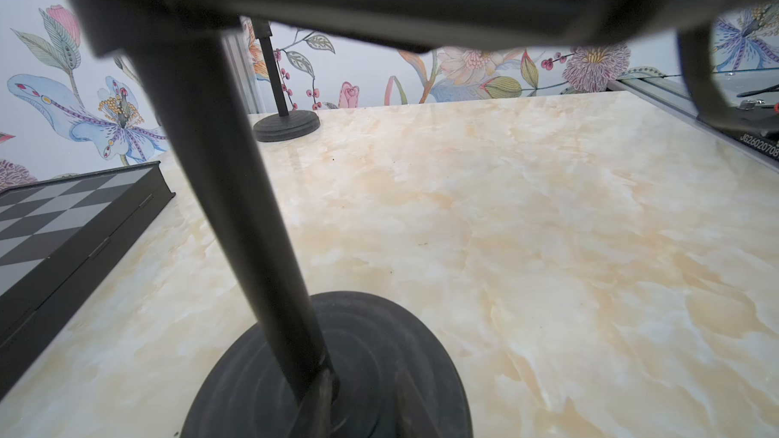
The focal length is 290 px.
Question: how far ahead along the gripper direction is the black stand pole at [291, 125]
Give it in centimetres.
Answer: 41.4 centimetres

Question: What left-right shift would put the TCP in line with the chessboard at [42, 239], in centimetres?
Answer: 22.4 centimetres left

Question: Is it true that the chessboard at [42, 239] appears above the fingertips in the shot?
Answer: yes

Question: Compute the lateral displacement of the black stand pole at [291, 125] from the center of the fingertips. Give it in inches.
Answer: 4.5 inches left

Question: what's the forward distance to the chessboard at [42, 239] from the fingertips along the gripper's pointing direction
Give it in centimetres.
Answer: 11.3 centimetres

